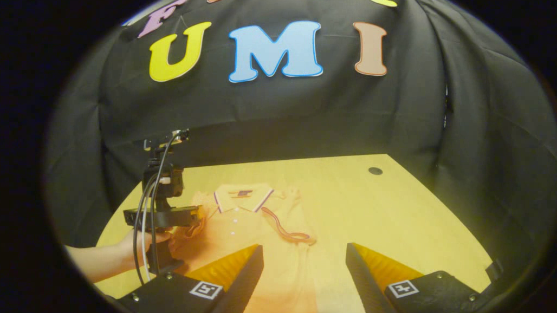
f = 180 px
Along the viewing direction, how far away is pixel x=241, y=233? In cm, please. 35.1 centimeters.
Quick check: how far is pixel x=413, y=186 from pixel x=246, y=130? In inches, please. 25.6 inches.
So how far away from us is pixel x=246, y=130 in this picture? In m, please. 0.663 meters.
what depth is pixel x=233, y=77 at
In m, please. 0.577 meters.
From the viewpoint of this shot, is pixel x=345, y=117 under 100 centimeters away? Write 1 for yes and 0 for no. 1
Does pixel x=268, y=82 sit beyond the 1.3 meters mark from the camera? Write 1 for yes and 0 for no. 0
